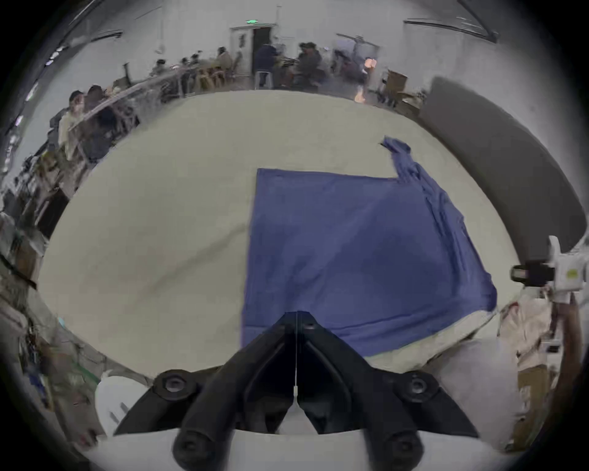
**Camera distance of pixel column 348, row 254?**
Estimated at 285 millimeters.

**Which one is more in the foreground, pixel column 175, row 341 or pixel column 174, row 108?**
Closer: pixel column 175, row 341

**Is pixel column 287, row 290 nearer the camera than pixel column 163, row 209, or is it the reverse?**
Pixel column 287, row 290 is closest.

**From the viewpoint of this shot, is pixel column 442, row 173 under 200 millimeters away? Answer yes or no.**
no

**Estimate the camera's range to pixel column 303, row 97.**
That's 852 millimeters.

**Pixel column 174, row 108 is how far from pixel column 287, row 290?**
Looks like 1383 millimeters.

